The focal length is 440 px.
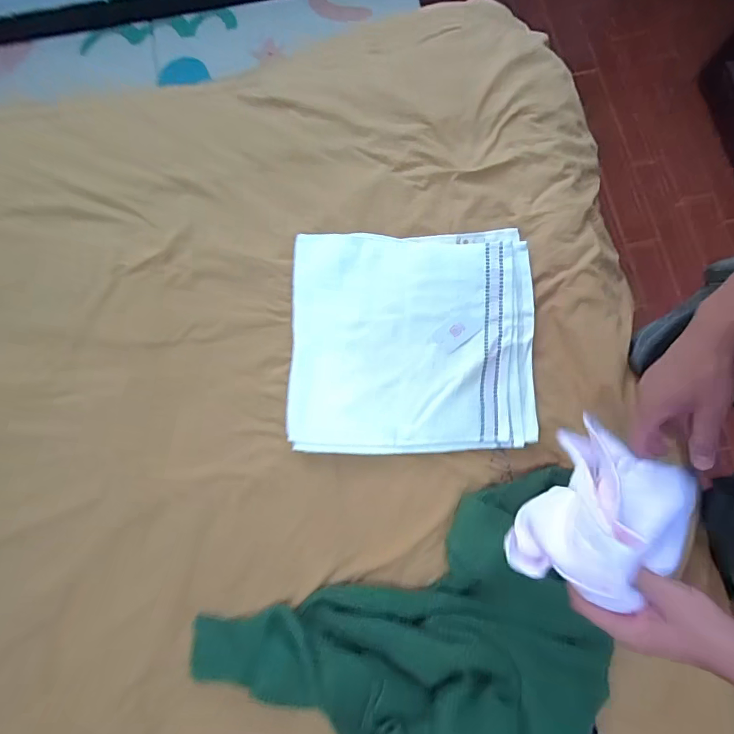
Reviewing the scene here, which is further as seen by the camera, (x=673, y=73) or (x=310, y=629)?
(x=673, y=73)

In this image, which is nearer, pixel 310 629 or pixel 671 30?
pixel 310 629

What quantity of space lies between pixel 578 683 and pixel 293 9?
5.865ft

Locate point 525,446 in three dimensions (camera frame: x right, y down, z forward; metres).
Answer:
(0.231, 0.116, 0.637)

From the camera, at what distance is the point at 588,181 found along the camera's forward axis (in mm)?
734

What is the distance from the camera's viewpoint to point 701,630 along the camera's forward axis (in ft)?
1.20

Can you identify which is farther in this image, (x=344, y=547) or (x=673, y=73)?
(x=673, y=73)

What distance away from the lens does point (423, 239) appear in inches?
27.05

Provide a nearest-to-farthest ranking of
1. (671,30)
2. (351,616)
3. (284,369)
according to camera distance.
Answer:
(351,616) < (284,369) < (671,30)

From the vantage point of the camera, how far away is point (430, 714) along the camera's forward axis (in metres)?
0.55

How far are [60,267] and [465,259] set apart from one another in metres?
0.62

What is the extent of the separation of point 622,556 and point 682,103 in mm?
1446

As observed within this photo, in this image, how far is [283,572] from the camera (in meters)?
0.61

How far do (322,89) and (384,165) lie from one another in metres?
0.19

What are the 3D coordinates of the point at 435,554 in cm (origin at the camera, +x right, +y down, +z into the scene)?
(9.8, 26.8, 62.5)

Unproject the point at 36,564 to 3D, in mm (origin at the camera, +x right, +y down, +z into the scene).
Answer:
(-455, 272, 601)

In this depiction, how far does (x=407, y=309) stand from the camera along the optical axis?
2.177ft

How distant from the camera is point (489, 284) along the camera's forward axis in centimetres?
67.2

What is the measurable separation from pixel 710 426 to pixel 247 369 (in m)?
0.57

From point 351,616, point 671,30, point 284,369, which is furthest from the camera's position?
point 671,30

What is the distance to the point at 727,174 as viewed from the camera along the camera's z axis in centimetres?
120.4

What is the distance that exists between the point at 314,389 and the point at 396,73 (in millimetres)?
556

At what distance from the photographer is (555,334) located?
26.45 inches
